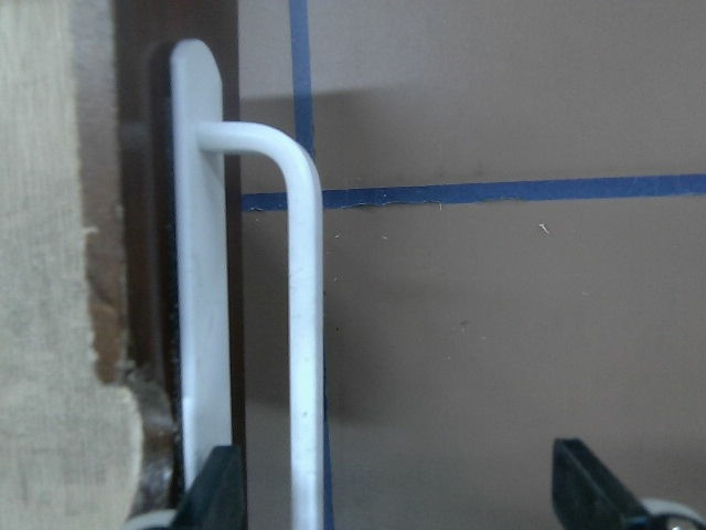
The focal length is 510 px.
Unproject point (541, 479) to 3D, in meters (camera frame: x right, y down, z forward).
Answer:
(0.105, 0.126, 0.293)

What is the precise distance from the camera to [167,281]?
140 millimetres

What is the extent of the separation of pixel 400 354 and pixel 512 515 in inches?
4.48

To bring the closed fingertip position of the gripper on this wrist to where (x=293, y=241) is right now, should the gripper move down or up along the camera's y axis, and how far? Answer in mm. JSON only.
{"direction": "up", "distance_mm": 66}

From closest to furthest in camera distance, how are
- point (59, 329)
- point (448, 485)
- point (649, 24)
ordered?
point (59, 329)
point (649, 24)
point (448, 485)

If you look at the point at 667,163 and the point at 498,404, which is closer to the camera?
the point at 667,163

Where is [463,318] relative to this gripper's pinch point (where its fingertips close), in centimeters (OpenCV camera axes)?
(4.9, -2.7, 13.4)

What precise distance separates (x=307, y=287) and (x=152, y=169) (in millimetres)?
54

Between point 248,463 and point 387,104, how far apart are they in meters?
0.242

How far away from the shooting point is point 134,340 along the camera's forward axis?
13.0 centimetres

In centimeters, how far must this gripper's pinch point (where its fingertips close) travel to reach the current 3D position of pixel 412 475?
16.7

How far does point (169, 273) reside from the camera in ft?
0.462

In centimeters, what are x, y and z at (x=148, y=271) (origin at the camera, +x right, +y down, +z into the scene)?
(-5.6, 0.2, 13.4)

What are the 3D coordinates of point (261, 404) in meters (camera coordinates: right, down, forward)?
(-0.063, 0.091, 0.326)

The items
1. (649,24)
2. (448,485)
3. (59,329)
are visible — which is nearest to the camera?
(59,329)

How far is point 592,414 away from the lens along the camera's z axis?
28.4cm

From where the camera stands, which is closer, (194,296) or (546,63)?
(194,296)

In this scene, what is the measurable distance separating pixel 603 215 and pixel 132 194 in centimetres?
23.6

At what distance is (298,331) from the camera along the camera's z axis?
0.507 ft

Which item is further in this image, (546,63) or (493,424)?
(493,424)

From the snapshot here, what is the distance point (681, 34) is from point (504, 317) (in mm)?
170

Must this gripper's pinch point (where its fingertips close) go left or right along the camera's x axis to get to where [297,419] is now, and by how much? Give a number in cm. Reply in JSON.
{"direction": "left", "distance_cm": 3.0}

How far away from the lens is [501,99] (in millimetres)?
278

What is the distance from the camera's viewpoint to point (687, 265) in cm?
26.6

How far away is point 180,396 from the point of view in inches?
5.57

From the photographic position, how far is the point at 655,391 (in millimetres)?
276

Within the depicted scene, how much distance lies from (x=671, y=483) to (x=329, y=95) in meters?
0.290
